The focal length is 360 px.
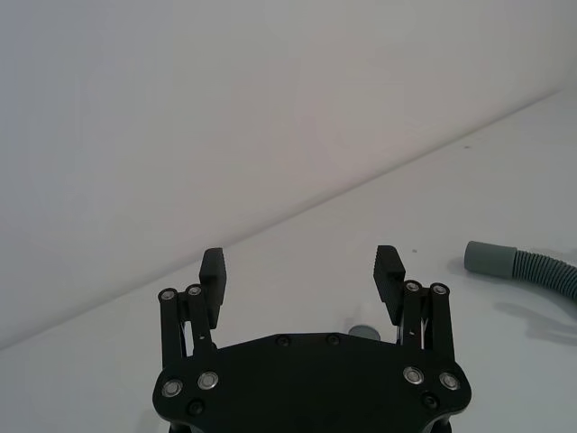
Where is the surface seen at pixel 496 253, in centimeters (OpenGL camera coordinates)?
(18.1, -3.1, -30.6)

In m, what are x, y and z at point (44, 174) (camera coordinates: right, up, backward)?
(-0.221, 0.040, -0.319)

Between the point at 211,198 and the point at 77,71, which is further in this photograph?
the point at 211,198

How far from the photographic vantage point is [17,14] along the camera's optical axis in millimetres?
265

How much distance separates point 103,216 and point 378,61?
370 mm

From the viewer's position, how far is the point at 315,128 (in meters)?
0.441

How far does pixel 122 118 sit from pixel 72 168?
65 millimetres

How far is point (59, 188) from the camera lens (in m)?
0.330

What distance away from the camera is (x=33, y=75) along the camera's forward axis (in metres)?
0.282

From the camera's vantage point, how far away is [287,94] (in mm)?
401

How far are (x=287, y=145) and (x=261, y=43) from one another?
0.384ft

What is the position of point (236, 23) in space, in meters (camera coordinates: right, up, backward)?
(-0.049, 0.189, -0.341)

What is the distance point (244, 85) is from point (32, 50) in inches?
7.19

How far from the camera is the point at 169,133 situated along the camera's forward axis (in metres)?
0.356

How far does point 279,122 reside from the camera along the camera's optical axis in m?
0.412

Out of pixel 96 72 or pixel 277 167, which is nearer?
pixel 96 72

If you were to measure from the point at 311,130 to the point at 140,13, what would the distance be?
21.8 cm

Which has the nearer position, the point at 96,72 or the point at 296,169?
the point at 96,72

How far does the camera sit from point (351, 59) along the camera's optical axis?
42.4 centimetres

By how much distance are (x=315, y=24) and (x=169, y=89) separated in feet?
0.572

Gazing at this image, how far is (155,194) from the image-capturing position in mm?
378
